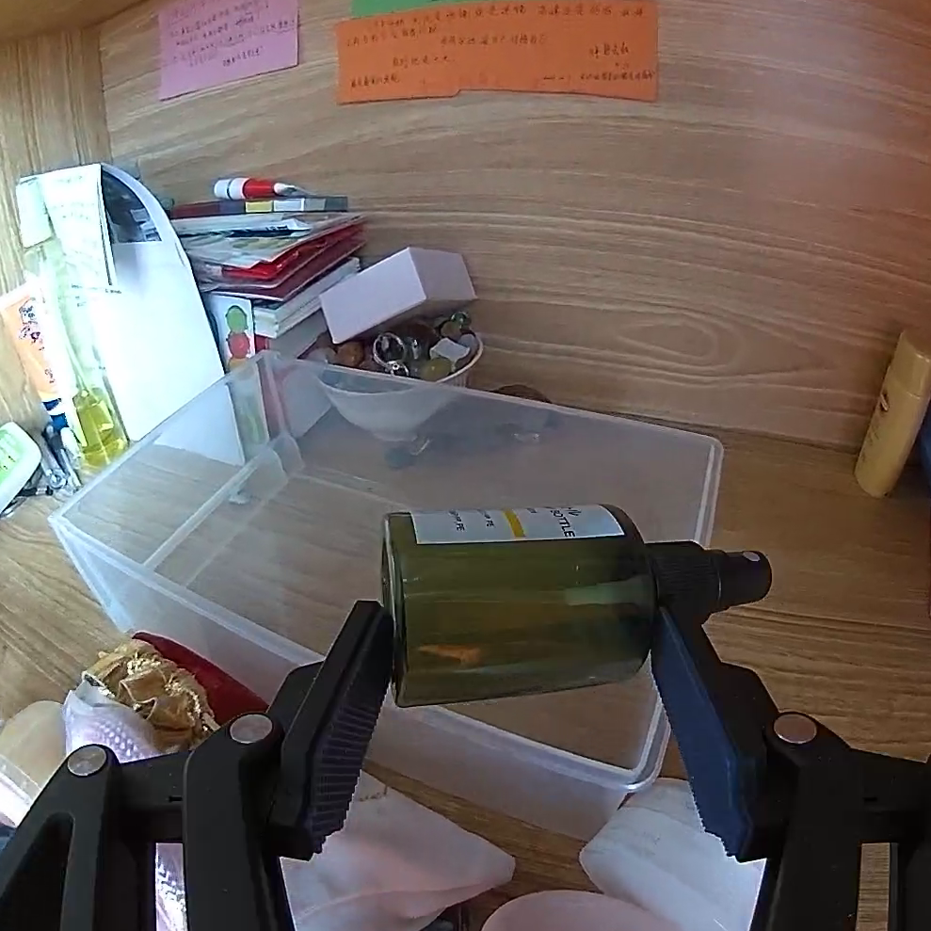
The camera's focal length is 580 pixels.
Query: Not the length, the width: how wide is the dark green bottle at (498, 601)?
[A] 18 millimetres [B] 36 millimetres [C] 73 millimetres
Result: B
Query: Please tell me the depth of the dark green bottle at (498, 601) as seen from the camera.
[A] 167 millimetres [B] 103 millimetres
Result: B
